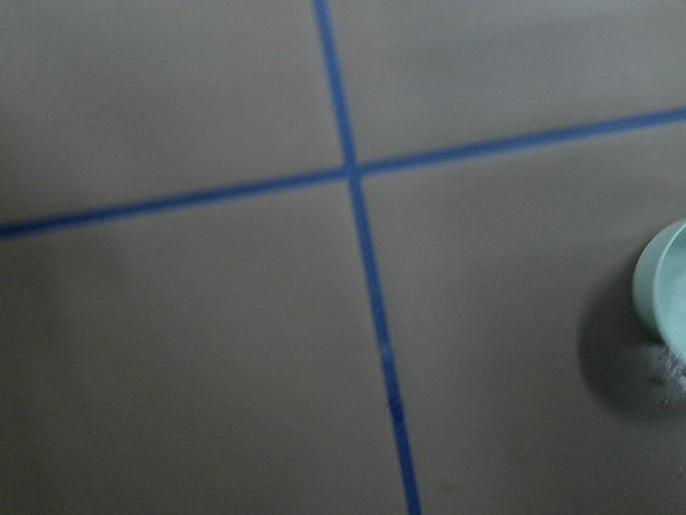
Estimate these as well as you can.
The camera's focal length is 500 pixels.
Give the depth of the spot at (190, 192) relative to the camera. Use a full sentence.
Relative to the camera, the spot at (190, 192) sits at a depth of 35.4 centimetres.
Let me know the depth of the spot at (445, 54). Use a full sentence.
The camera is separated from the spot at (445, 54) by 35.1 centimetres.
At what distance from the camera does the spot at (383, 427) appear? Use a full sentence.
The camera sees the spot at (383, 427) at a depth of 36.2 centimetres.
